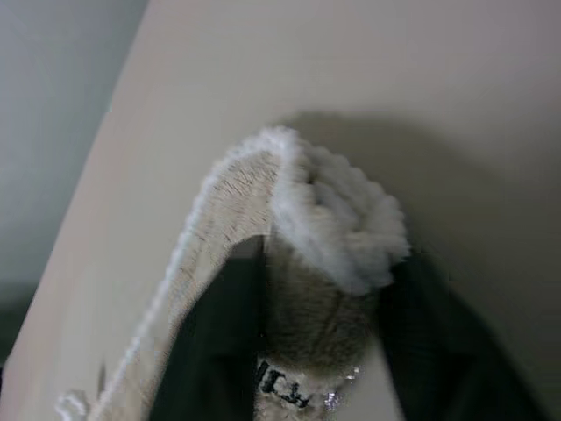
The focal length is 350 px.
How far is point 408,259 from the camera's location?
68 mm

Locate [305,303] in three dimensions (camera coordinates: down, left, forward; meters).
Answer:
(0.020, -0.006, 0.075)

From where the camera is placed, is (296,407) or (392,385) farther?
(296,407)

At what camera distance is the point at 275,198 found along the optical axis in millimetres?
81

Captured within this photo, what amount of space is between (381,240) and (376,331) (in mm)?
24

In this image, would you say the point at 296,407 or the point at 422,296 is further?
the point at 296,407

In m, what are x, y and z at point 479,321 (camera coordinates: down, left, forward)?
(0.021, -0.038, 0.064)

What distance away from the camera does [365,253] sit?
6.7 centimetres

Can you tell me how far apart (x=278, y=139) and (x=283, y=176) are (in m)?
0.023

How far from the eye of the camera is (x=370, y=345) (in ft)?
0.281

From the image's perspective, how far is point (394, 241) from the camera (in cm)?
7.0

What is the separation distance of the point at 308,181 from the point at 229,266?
0.089 feet

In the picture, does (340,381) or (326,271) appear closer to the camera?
(326,271)

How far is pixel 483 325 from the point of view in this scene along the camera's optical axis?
0.211ft

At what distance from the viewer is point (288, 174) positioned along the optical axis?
0.271 feet

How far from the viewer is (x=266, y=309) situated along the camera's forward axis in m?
0.080

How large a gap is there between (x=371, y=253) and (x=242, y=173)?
6.9 centimetres

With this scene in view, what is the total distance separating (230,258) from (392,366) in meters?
0.040

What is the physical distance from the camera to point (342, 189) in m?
0.083

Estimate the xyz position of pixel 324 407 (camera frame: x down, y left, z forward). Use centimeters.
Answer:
(5.4, -1.3, 9.5)
